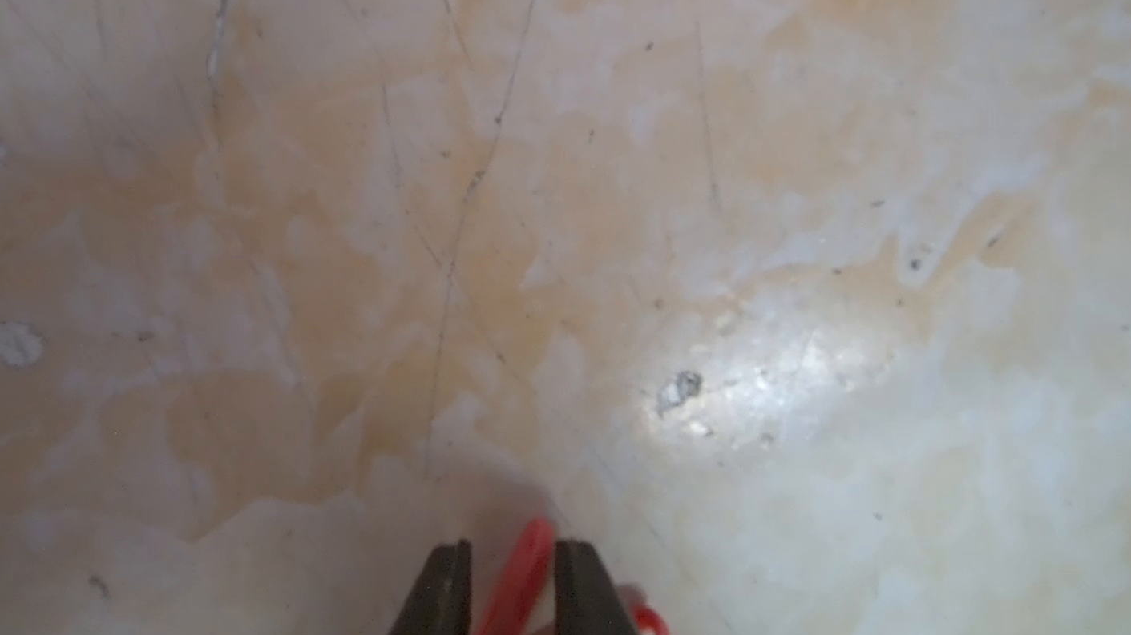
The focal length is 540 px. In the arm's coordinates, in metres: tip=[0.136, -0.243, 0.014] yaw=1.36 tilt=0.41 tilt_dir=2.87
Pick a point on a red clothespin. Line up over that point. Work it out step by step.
Red clothespin: at (514, 592)
Where the gripper would land: (506, 556)
Gap right in the image ≈ 0.001 m
Gap up in the image ≈ -0.005 m
Image right, in the arm's axes = (cos(yaw), sin(yaw)) = (cos(1.36), sin(1.36)) = (0.209, 0.978)
Image up, in the arm's axes = (-sin(yaw), cos(yaw)) = (-0.978, 0.209)
Move = gap right × image right + gap up × image up = 0.001 × (0.209, 0.978) + (-0.005) × (-0.978, 0.209) = (0.005, 0.000) m
Target = tip + move = (0.136, -0.243) + (0.005, 0.000) = (0.141, -0.243) m
Distance to move = √(0.005² + 0.000²) = 0.005 m
Lined up already (within 0.02 m)? 0.005 < 0.02, so yes
